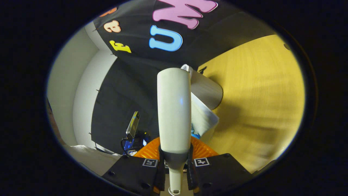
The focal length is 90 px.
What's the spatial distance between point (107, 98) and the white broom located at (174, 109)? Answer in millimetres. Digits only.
1579
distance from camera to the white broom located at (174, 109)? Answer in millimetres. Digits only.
90
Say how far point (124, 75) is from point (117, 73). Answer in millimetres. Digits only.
147
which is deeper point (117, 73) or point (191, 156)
point (117, 73)
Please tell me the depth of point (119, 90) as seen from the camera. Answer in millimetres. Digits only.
1149
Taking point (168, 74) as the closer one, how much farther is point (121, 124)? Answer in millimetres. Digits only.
1126
